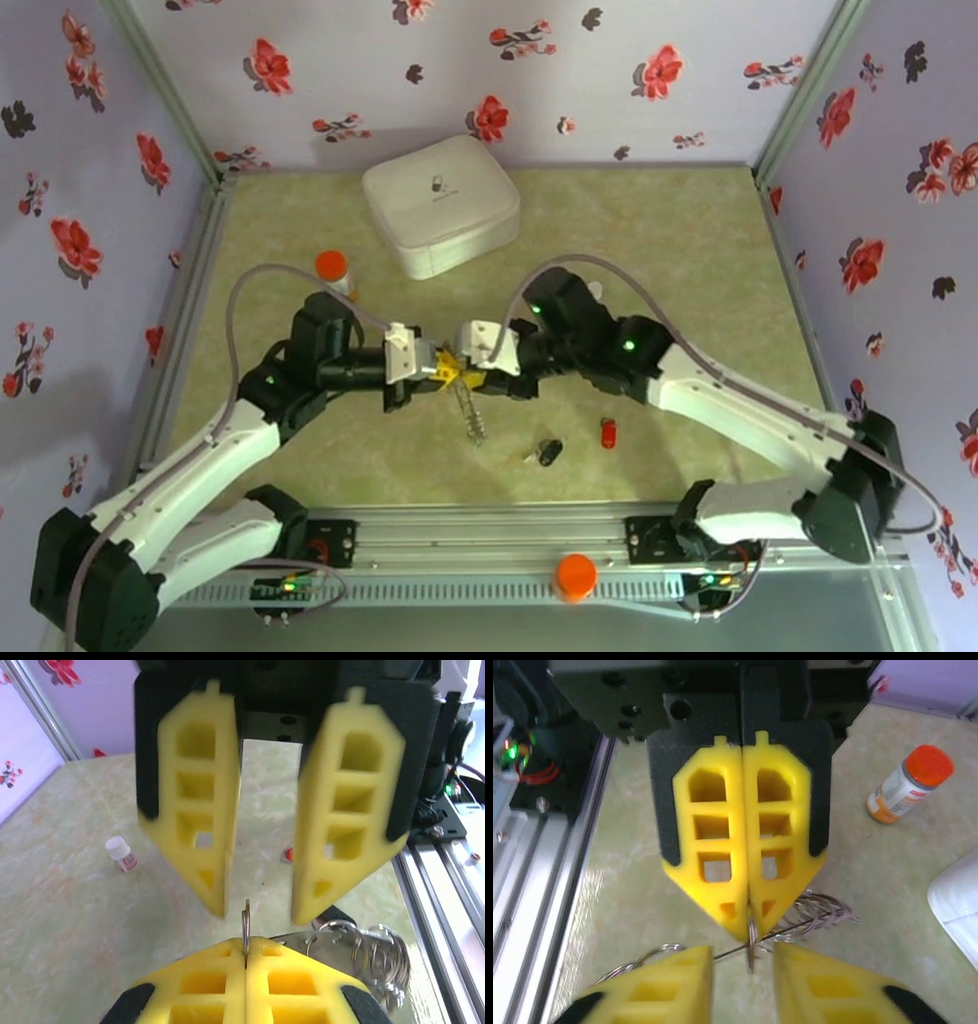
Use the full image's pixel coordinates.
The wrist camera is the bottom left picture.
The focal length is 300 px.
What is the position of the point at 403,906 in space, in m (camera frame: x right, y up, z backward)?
(0.177, -0.071, -0.323)

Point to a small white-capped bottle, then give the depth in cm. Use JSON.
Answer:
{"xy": [121, 853], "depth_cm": 41.7}

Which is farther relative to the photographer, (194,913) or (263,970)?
(194,913)

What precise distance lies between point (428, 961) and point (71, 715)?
2.898 ft

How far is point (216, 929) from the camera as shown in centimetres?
34.6

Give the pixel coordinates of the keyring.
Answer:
(245, 923)

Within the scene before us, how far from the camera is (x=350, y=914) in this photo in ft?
1.080

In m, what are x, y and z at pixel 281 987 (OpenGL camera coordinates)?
(0.009, -0.035, -0.071)

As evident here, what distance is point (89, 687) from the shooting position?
0.696 metres

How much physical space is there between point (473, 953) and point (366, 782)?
0.990 ft

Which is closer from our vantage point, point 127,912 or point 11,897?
point 127,912

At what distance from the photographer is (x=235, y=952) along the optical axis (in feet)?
0.260

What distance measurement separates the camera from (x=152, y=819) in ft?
0.271

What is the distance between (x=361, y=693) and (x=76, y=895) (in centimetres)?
45.9

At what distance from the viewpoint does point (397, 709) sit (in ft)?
0.238

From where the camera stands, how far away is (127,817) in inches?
21.38

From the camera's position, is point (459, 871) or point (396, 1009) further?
point (459, 871)

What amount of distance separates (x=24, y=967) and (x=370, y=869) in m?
0.430

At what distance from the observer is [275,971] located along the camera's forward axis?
7.0 centimetres
